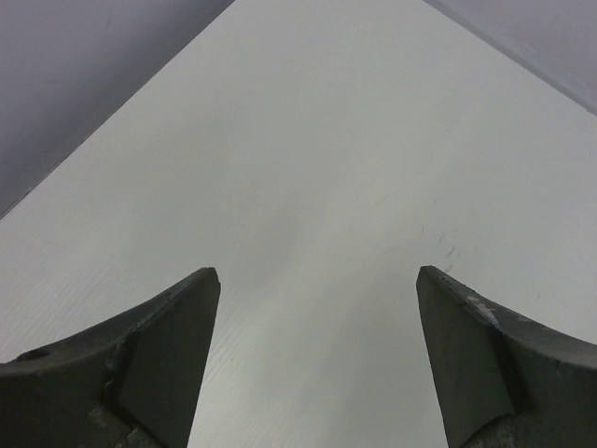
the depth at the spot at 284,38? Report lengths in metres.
about 0.419 m
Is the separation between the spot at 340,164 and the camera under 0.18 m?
no
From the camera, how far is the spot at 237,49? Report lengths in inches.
about 16.1 in
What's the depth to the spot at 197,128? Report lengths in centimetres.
about 38.1 cm
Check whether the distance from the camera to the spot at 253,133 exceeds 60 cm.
no
